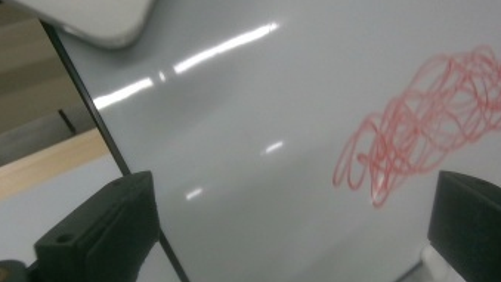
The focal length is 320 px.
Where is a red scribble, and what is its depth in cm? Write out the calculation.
Location: (448, 114)
Edges: (412, 79), (456, 148)
Size in the image = √((456 − 412)² + (148 − 79)²) = 82 px
Physical size ≈ 5.4 cm
Depth = focal length × physical size ÷ size in the image = 320 × 5.4 ÷ 82 = 21.1 cm
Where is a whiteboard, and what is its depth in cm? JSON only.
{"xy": [257, 194], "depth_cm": 15.7}
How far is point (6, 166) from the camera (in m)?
0.378
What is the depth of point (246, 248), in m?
0.155
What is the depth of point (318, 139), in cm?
17.0
